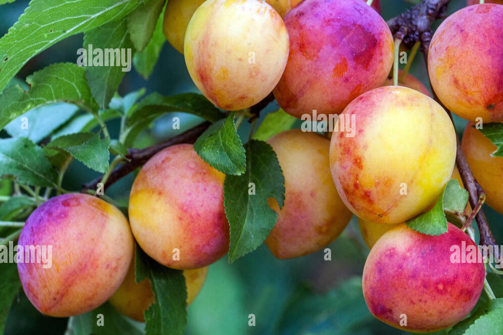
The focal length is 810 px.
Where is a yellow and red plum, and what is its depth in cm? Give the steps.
Position in the image: (392, 154)
Edges: (369, 220), (413, 90)
Span in the image = √((413 - 369)² + (220 - 90)²) = 137 px
True span ≈ 4.0 cm
Distance = focal length · true span / span in the image = 810 · 4.0 / 137 = 23.6 cm
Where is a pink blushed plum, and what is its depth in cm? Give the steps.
Position in the image: (333, 54)
Edges: (293, 115), (365, 3)
Span in the image = √((365 - 293)² + (115 - 3)²) = 133 px
True span ≈ 4.1 cm
Distance = focal length · true span / span in the image = 810 · 4.1 / 133 = 25.0 cm
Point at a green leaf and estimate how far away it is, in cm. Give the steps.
Position in the image: (253, 199)
Edges: (234, 261), (265, 142)
Span in the image = √((265 - 234)² + (261 - 142)²) = 123 px
True span ≈ 3.9 cm
Distance = focal length · true span / span in the image = 810 · 3.9 / 123 = 25.7 cm
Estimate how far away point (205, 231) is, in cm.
26.0
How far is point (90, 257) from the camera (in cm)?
25.6
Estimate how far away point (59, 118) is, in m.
0.336
